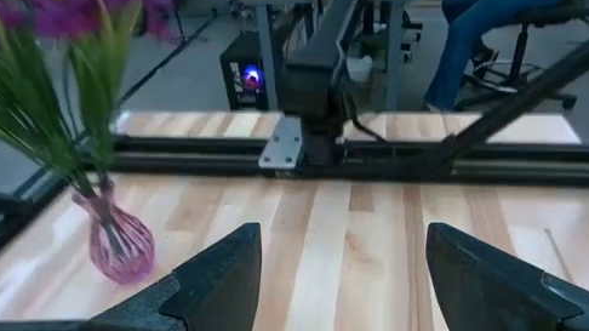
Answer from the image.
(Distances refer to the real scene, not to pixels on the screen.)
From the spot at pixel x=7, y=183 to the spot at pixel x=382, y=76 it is 216 cm.
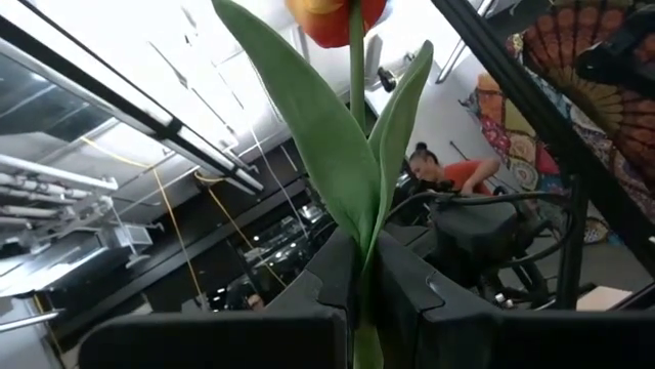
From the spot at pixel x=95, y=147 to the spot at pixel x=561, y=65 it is 372 cm.
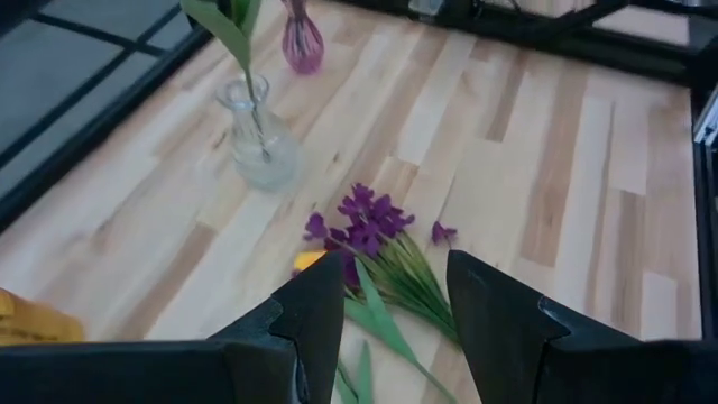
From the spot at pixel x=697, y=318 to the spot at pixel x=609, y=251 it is 9 cm.
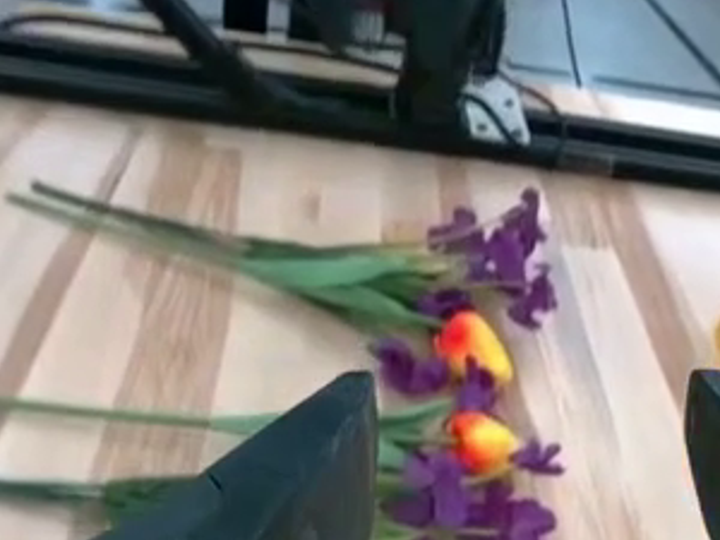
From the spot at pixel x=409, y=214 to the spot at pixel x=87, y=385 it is 25 cm.
